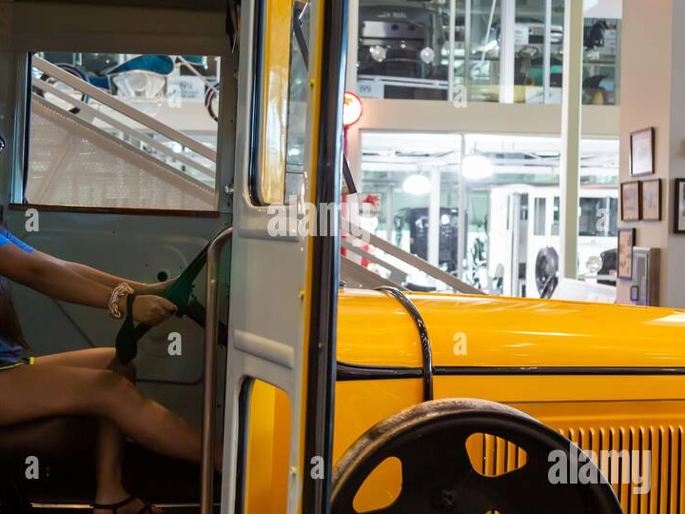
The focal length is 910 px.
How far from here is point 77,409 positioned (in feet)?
10.7

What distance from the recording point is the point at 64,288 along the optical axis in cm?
312

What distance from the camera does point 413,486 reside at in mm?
2033

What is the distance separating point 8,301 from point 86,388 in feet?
2.32

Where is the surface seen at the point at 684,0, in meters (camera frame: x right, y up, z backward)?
(2.81, 2.11, -7.57)

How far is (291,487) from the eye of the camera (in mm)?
1743

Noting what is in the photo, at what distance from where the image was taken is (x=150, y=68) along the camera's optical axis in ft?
15.0

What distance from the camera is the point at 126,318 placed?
3.14m

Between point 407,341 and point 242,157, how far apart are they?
0.63 metres

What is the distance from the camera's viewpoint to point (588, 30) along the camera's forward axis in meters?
15.1

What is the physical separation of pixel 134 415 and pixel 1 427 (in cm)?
49

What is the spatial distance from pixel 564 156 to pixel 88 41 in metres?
7.51

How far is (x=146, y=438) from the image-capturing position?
10.7ft

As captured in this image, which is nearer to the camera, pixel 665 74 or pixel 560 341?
pixel 560 341

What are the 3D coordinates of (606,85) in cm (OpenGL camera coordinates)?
(419, 272, -1458)

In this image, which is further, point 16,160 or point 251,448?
point 16,160

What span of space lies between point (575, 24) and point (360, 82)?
3.67 m

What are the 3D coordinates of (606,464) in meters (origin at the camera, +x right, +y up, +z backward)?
(0.72, -0.57, -2.50)

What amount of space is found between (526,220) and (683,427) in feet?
39.9

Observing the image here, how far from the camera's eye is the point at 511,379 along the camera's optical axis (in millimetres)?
2404

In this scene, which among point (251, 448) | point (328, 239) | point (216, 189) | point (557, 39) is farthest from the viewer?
point (557, 39)

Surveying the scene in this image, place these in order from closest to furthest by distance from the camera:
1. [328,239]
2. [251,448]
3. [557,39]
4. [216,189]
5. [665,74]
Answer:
[328,239] → [251,448] → [216,189] → [665,74] → [557,39]
